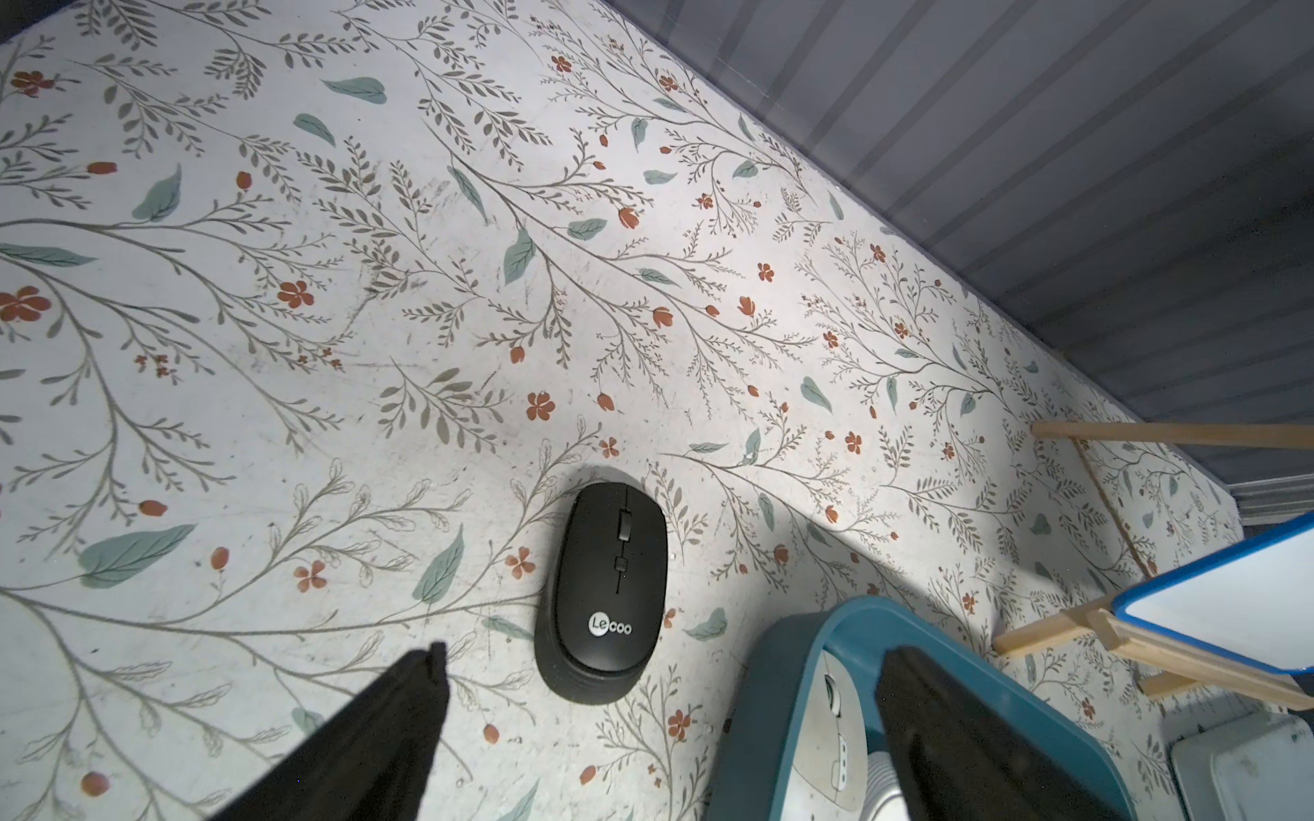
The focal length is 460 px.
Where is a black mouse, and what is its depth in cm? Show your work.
Position in the image: (604, 591)
Endpoints: (548, 577), (664, 612)
Apparent span = √((664 - 548)² + (612 - 577)²) = 121 px
True span ≈ 5.8 cm
Depth = focal length × true span / apparent span = 460 × 5.8 / 121 = 22.0 cm
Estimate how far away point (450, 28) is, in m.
0.32
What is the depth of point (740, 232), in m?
0.37
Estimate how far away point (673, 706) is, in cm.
24.3
